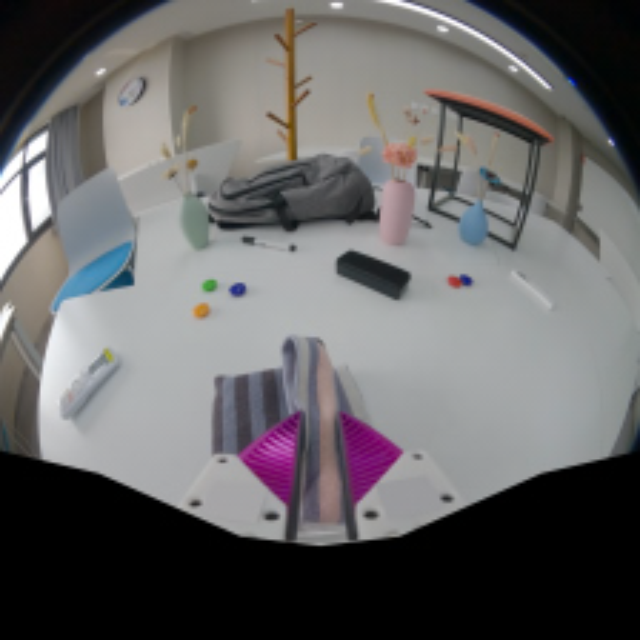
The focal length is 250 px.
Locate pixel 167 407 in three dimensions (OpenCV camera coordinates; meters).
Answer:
(-0.195, 0.112, 0.260)

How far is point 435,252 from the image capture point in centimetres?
53.8

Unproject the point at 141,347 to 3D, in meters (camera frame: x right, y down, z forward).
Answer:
(-0.292, 0.046, 0.329)

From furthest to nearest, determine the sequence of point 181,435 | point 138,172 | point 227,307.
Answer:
1. point 138,172
2. point 227,307
3. point 181,435

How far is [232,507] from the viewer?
0.064m

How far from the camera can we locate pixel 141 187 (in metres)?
1.064

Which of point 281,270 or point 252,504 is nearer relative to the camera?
point 252,504

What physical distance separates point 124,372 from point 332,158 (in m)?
0.697

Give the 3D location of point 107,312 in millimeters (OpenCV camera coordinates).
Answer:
(-464, -14, 390)

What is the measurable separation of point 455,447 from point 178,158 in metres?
1.684

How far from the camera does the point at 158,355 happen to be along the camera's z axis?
0.319 metres

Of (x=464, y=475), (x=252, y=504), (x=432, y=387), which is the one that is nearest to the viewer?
(x=252, y=504)

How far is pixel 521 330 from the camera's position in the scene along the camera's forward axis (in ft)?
1.159

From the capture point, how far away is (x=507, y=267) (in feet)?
1.706

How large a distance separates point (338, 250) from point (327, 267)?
2.99 inches

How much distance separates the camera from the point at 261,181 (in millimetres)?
578

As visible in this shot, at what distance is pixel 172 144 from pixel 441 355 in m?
2.594

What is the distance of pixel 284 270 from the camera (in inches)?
18.61

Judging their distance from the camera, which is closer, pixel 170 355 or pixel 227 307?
pixel 170 355

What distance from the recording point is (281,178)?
0.573 metres

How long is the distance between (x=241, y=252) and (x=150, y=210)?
1.249 meters

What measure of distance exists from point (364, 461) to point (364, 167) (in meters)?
1.603

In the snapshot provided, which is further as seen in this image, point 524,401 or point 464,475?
point 524,401
